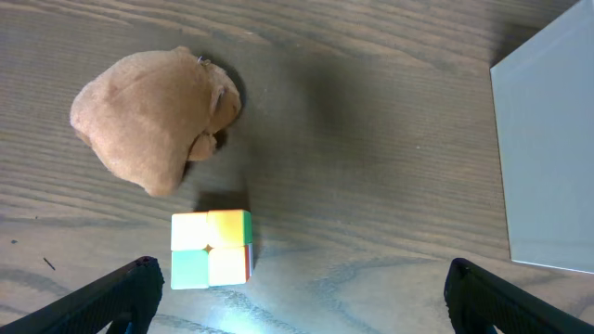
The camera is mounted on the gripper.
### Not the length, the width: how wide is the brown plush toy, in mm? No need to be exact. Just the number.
98

